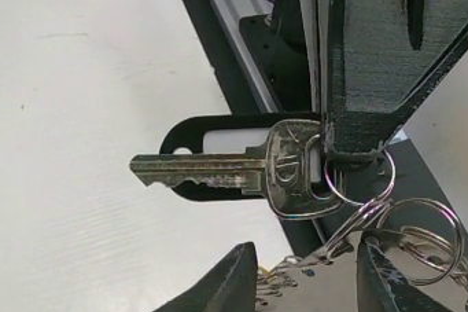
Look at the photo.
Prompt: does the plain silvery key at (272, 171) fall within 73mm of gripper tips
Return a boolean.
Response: True

